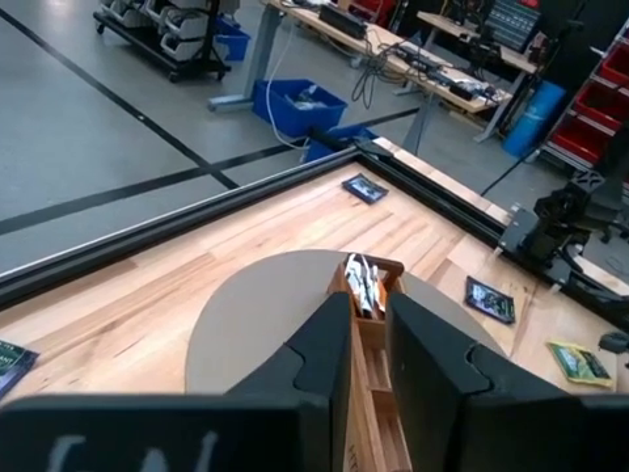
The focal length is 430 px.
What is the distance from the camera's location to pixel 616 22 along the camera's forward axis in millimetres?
3331

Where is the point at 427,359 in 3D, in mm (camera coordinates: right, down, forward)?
(19, 21, 71)

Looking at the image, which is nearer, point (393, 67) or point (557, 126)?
point (393, 67)

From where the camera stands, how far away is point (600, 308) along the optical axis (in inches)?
25.87

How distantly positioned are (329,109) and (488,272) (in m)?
2.31

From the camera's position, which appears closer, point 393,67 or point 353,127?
point 393,67

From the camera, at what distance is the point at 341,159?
2.549ft

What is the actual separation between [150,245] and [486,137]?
159.57 inches

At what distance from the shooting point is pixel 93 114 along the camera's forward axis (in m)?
2.27

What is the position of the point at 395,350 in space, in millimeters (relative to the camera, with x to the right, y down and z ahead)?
(17, 25, 91)

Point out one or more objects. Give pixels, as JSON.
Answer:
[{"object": "brown wooden tray", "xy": [370, 380]}]

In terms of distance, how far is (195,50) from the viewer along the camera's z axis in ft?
9.49

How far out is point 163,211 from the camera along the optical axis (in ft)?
6.07

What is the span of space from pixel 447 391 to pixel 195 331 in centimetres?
37.4

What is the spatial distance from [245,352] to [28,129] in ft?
6.98

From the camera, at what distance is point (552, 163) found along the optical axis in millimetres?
3839

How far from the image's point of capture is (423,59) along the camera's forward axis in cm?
209.8

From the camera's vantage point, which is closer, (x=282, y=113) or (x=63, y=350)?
(x=63, y=350)
